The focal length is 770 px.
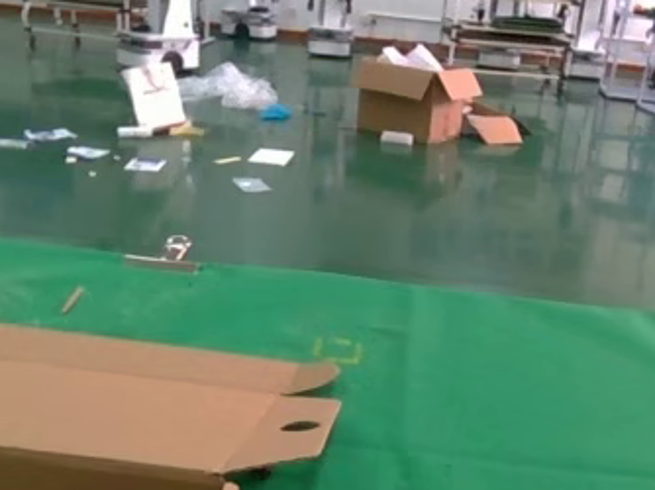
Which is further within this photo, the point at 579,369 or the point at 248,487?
the point at 579,369

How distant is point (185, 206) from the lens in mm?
3133

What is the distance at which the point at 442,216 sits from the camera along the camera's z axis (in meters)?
3.28

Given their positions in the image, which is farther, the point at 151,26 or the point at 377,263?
the point at 151,26

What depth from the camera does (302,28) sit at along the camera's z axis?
22.259 feet

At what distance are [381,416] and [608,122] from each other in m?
5.11

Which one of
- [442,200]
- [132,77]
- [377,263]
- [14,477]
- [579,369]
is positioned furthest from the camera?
[132,77]

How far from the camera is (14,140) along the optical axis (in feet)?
12.37

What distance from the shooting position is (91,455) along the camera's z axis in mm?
393

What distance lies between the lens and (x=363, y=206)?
10.837 feet

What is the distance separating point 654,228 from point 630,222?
0.11m

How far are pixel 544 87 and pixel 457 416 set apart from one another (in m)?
6.00

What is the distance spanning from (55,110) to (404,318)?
158.53 inches

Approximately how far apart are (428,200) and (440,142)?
0.98 metres

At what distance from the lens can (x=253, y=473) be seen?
46.9cm

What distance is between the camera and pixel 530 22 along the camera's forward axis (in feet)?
20.30

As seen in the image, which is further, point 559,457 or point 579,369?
point 579,369

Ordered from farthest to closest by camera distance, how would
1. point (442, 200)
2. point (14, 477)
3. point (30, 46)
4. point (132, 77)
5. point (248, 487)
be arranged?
1. point (30, 46)
2. point (132, 77)
3. point (442, 200)
4. point (248, 487)
5. point (14, 477)

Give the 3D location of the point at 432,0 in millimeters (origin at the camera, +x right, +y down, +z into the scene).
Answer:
(886, -2036, 6522)

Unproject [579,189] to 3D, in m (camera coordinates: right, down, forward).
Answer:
(1.267, -0.280, 3.808)

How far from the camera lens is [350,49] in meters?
6.66

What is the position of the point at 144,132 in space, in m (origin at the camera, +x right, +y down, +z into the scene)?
(-0.898, -0.551, 3.907)

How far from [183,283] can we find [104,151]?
3.12 meters
